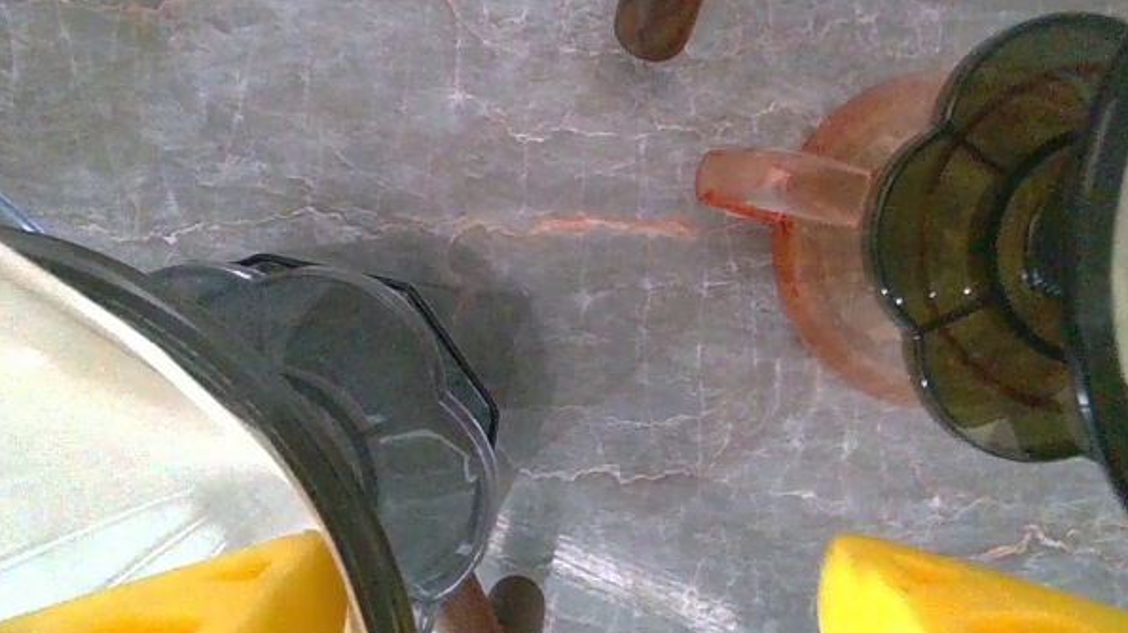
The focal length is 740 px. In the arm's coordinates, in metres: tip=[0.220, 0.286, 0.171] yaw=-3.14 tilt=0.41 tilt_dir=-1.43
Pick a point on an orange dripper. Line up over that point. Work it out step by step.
Orange dripper: at (821, 289)
Going straight down, the gripper lands at: (612, 376)
Offset right in the picture ≈ 0.066 m
Offset up in the picture ≈ 0.030 m
Picture right, in the arm's axes = (cos(yaw), sin(yaw)) = (cos(-3.14), sin(-3.14)) = (-1.000, -0.002)
Picture up, in the arm's axes = (-sin(yaw), cos(yaw)) = (0.002, -1.000)
Move = offset right · picture right + offset up · picture up = 0.066 · (-1.000, -0.002) + 0.030 · (0.002, -1.000) = (-0.066, -0.030) m
Goal = tip + move = (0.220, 0.286) + (-0.066, -0.030) = (0.154, 0.256) m
Distance to move = √((-0.066)² + (-0.030)²) = 0.072 m
Lined up already (within 0.02 m)? 0.072 ≥ 0.02, so no
